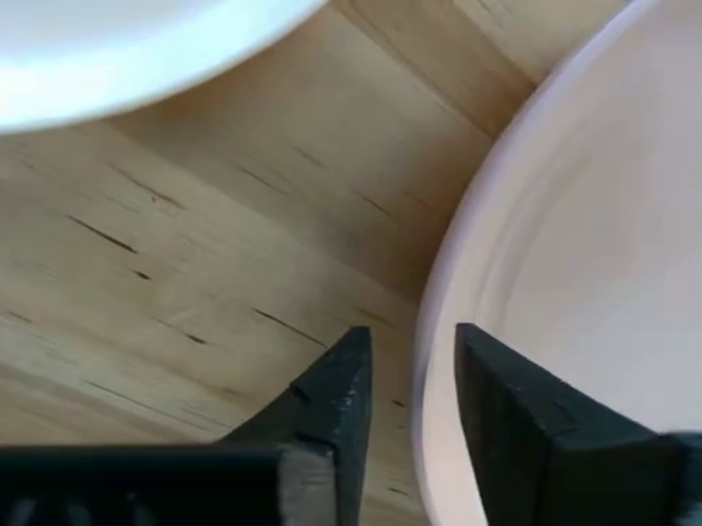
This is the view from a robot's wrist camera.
Input: From the camera's point of view, is the point at (x=187, y=329) or the point at (x=85, y=51) farther away? Tell me briefly.
Output: The point at (x=187, y=329) is the farther one.
Input: Calculate the distance from the point at (x=394, y=196) to the point at (x=88, y=130). Tell me briefly.
Output: Roughly 6.6 centimetres.
Input: how far away is the point at (x=110, y=341) from the point at (x=85, y=51)
Tell me briefly.
Output: Just about 6.1 centimetres.
Input: From where this photo was taken, how far away is the point at (x=199, y=130)? Tell me briefly.
Output: 9.9 centimetres, roughly.
